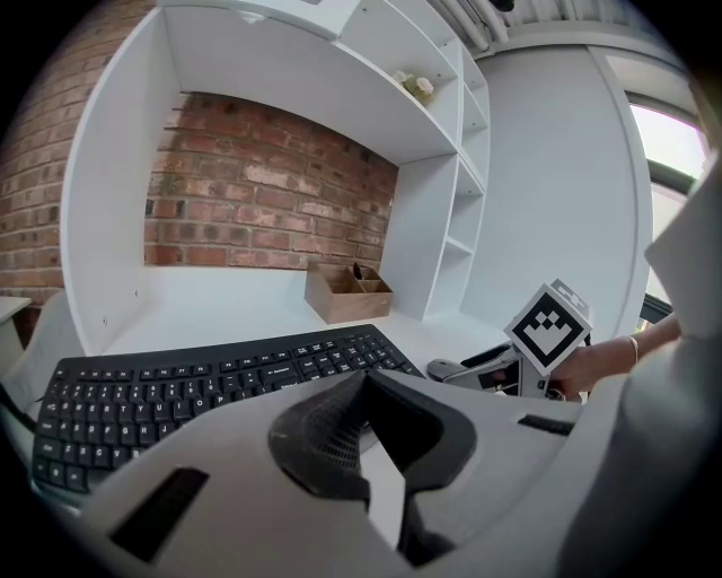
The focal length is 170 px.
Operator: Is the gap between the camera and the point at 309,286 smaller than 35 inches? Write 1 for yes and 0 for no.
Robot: 1
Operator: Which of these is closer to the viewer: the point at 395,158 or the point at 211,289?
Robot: point at 211,289
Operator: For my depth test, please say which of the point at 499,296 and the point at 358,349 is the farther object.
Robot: point at 499,296
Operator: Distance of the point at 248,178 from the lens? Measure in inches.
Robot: 14.3
